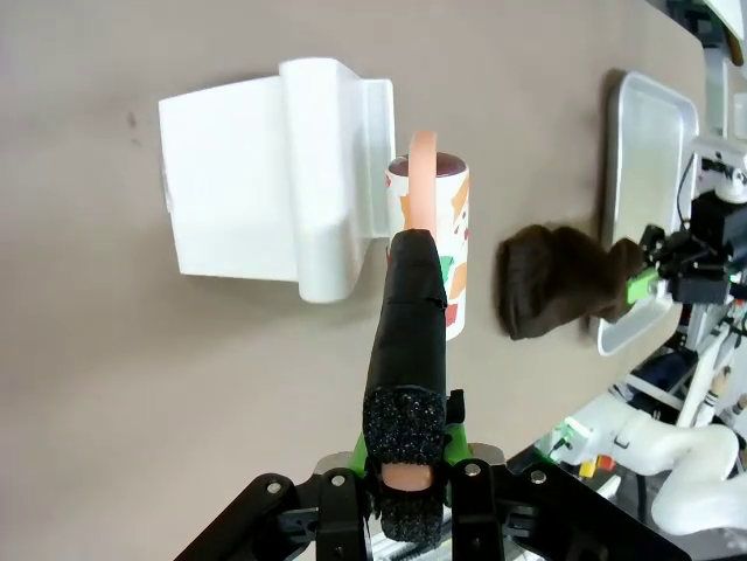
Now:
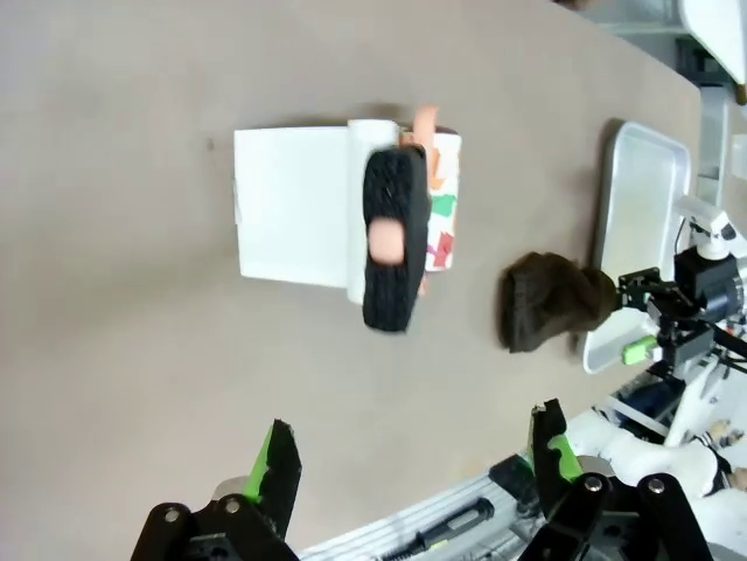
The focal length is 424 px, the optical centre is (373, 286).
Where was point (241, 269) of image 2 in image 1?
[179, 265]
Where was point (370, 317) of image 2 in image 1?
moved
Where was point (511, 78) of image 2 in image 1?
[496, 23]
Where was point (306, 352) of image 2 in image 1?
[271, 357]
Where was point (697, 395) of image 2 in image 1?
[710, 366]
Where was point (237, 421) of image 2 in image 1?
[200, 440]
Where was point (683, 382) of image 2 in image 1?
[695, 353]
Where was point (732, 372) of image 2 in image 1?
[743, 340]
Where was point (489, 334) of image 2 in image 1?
[489, 319]
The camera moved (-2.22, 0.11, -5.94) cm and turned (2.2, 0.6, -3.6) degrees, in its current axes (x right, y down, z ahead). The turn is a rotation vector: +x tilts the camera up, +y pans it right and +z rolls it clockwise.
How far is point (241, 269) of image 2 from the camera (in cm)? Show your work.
Match in image 1: (179, 265)
Lens distortion: too large to triangulate
Depth by eye ≈ 29.6 cm
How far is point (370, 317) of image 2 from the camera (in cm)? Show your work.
Match in image 1: it moved, so can't triangulate
Depth by eye ≈ 18.5 cm
